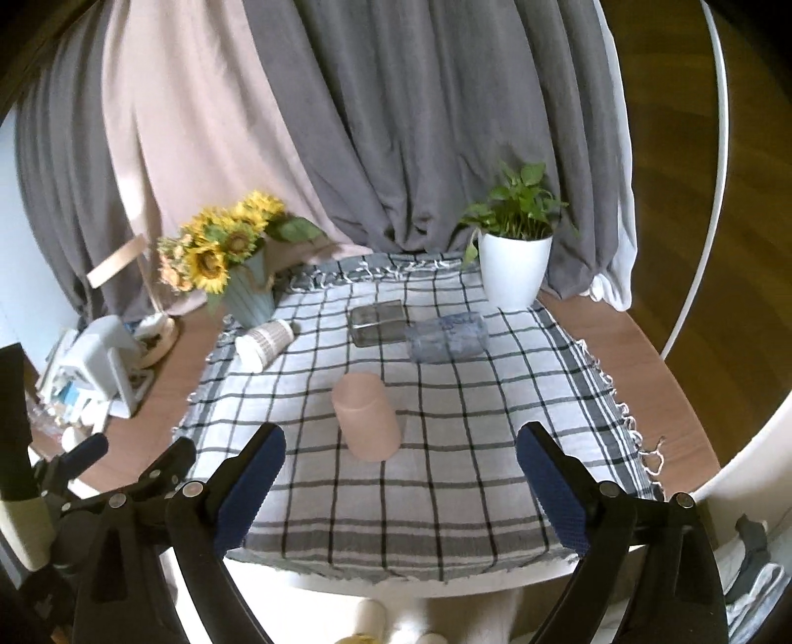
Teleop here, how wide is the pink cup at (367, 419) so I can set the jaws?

roughly 0.063 meters

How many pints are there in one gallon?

8 pints

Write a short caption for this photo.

Robot gripper over a tabletop with cups

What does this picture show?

Two dark gripper arms reach towards a table covered with a checked cloth, with several cups or containers, a vase of yellow flowers and a potted plant in front of curtains.

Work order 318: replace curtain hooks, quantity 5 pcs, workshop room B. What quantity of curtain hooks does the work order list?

5 pcs

